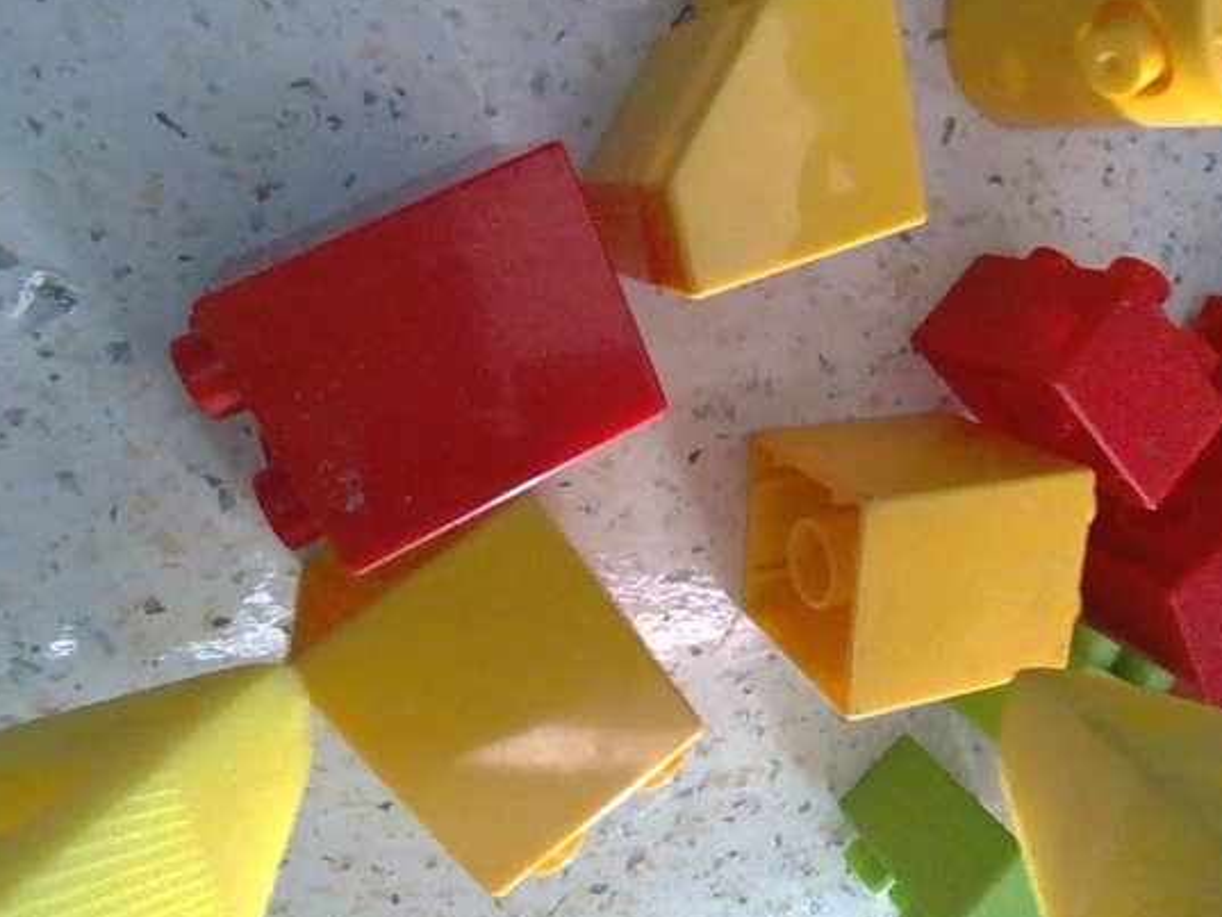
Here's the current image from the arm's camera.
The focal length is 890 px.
From what you can see, is the yellow brick located at (494, 690) too wide to fit between fingers opened to 5 cm?
A: Yes B: No
B
To get the red brick located at (422, 353) onto the yellow brick located at (494, 690), is the required image direction down or up?
A: up B: down
B
State which way the red brick located at (422, 353) must move sideways for it to be horizontally centred in the photo.
A: left B: right
B
